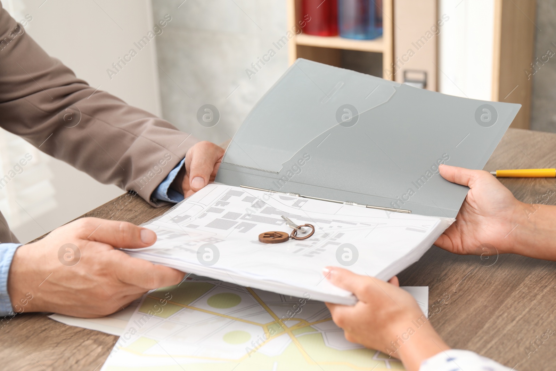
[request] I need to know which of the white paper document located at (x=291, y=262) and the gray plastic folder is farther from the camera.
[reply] The gray plastic folder is more distant.
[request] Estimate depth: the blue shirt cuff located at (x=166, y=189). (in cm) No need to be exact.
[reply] 95 centimetres, roughly.
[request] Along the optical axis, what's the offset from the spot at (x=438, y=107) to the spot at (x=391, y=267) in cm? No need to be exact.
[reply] About -17 centimetres.
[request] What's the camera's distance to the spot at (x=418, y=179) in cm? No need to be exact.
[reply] I'd estimate 84 centimetres.
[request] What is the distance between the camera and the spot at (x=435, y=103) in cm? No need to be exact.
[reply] That's 90 centimetres.
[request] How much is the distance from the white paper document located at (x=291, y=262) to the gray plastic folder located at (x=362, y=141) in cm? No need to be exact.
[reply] Around 21 centimetres.
